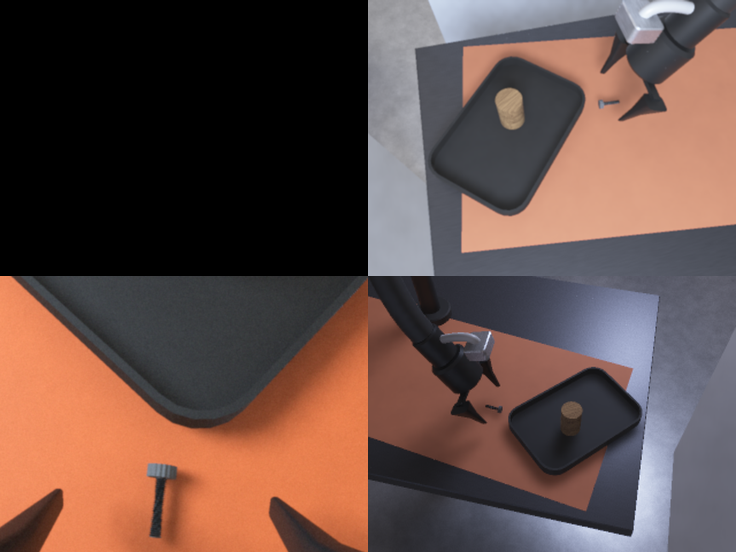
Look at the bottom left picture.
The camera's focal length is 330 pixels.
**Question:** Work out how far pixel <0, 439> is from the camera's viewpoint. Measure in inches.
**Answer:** 7 inches

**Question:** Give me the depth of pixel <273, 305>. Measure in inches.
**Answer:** 8 inches

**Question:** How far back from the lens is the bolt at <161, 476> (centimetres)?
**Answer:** 15 centimetres

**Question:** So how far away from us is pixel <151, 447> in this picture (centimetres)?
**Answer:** 17 centimetres

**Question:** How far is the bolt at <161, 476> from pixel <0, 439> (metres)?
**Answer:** 0.09 metres

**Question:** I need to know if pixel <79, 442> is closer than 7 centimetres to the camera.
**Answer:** no

